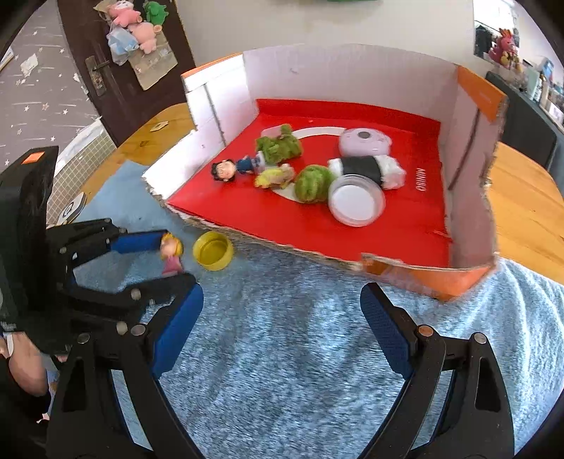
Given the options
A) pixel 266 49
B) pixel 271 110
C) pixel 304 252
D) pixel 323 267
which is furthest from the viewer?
pixel 271 110

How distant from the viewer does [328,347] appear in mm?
112

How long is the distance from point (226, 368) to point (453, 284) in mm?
139

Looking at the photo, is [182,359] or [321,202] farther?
[321,202]

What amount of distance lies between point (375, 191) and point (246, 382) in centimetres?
15.9

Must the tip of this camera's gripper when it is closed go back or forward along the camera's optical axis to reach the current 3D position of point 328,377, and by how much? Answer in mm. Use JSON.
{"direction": "back", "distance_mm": 28}

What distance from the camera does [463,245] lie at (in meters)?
0.107

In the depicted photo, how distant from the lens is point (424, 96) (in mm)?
172

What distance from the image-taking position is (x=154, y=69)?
90.9 centimetres

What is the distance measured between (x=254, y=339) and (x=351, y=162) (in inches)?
6.16

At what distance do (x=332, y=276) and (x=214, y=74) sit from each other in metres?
0.252

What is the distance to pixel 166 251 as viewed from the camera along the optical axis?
6.33 inches

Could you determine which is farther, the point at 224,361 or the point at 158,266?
the point at 158,266

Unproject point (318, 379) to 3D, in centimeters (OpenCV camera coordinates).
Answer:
(2.2, 8.8, 10.1)

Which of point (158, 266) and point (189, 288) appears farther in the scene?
point (158, 266)

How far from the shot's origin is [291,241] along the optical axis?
15.6 cm

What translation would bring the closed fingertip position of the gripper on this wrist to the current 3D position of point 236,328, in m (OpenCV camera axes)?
(-0.030, 0.030, 0.000)

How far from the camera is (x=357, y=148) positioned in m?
0.185

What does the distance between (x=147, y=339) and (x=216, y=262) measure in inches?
3.54

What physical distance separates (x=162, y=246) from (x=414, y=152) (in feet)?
0.872

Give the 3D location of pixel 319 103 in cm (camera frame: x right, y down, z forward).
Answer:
(5.1, -15.9, 24.8)

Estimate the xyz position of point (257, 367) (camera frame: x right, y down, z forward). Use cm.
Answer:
(-1.4, 8.6, 11.2)

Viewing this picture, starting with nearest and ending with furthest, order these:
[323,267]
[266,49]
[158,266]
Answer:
[323,267] → [158,266] → [266,49]

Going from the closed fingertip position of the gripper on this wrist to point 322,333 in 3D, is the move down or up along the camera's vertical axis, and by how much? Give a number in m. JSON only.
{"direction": "down", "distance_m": 0.028}

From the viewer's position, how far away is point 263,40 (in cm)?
92.3

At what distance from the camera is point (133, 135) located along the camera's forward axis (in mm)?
447

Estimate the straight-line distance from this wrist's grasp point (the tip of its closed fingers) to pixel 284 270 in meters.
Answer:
0.021
